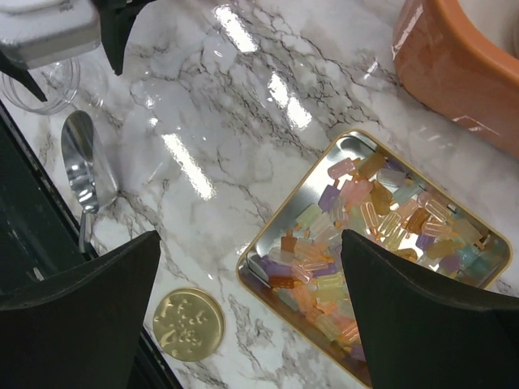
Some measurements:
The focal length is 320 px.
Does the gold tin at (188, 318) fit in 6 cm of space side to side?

No

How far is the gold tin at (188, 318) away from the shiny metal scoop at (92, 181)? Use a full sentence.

The real-world distance between the gold tin at (188, 318) and the shiny metal scoop at (92, 181) is approximately 18.4 cm.

